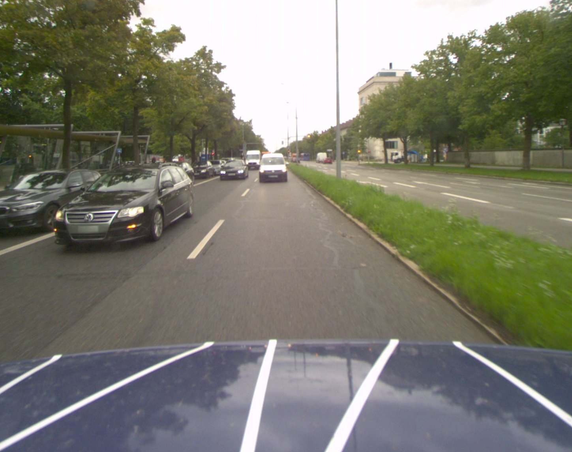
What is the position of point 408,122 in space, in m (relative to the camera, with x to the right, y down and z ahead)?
(13.17, -11.11, 37.79)

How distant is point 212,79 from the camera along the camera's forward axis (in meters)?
33.8

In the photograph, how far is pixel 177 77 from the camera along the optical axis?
20.7 m

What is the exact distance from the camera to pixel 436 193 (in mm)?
15330

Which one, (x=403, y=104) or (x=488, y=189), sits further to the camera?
(x=403, y=104)

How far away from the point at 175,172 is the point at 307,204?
491 cm

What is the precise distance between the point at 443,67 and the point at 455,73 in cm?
268

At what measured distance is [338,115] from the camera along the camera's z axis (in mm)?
14780

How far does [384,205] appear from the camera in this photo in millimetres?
9831

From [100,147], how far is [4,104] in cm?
1872

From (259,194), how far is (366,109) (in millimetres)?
41413

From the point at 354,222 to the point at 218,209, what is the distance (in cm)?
507

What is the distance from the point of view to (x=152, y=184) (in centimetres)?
816

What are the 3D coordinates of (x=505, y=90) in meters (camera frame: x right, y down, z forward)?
(15.17, -9.30, 24.05)

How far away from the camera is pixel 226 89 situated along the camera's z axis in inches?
1350

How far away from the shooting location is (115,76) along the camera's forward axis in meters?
12.1

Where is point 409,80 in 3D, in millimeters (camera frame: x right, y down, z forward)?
(14826, -17362, 41137)

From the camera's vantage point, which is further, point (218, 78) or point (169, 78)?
point (218, 78)

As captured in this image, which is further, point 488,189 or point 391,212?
point 488,189

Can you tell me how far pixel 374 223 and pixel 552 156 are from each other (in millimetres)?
42048

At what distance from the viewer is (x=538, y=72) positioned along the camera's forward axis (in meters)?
22.4

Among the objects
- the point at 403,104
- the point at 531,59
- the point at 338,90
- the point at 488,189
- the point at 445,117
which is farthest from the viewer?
the point at 403,104

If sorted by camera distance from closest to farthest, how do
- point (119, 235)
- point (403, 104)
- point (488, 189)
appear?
1. point (119, 235)
2. point (488, 189)
3. point (403, 104)
